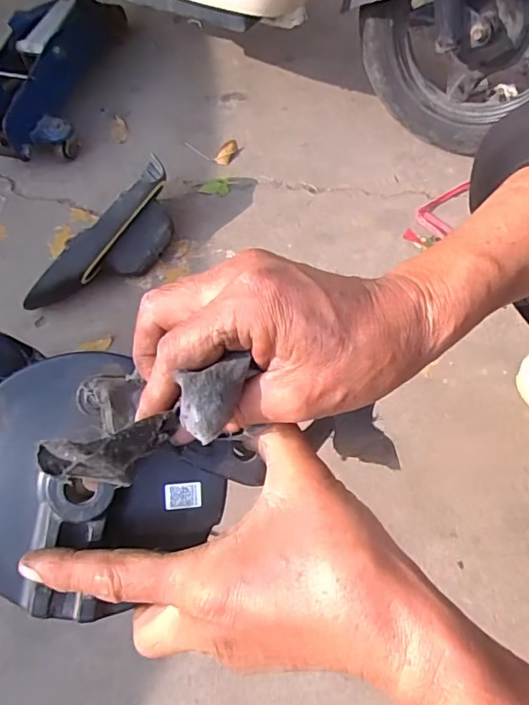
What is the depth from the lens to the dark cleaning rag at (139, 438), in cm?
22.0
